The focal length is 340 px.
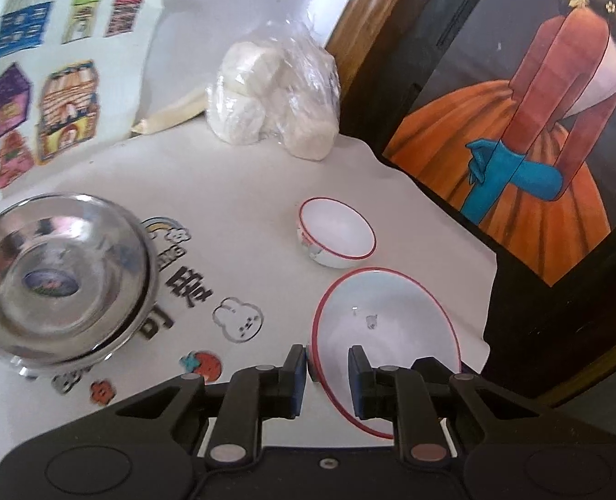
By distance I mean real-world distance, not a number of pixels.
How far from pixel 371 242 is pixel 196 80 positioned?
332 millimetres

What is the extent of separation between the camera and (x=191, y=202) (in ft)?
1.146

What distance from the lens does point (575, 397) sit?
2.068 feet

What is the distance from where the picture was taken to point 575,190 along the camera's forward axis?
636mm

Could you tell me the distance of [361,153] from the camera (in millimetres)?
580

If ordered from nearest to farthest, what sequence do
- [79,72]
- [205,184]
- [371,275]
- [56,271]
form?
1. [371,275]
2. [56,271]
3. [79,72]
4. [205,184]

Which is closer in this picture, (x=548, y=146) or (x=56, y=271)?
(x=56, y=271)

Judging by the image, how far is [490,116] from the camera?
2.186 feet

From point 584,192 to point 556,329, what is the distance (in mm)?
419

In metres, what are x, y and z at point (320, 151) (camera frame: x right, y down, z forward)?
(0.017, -0.144, 0.489)

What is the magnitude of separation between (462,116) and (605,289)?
60.0cm

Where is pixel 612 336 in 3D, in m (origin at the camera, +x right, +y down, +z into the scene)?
(0.738, 0.197, 0.569)

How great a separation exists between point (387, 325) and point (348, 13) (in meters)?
0.557

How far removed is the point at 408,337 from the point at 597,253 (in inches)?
33.63

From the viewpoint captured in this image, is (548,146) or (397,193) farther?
(548,146)

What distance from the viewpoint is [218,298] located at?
285 mm

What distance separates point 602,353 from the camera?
57.9cm

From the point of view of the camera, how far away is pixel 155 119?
15.32 inches

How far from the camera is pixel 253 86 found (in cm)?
39.8

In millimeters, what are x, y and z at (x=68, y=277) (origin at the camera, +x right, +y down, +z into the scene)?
(-192, 19, 225)

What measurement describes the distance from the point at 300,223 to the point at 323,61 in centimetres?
27.4

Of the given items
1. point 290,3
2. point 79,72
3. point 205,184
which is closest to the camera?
point 79,72

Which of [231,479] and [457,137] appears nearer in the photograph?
[231,479]
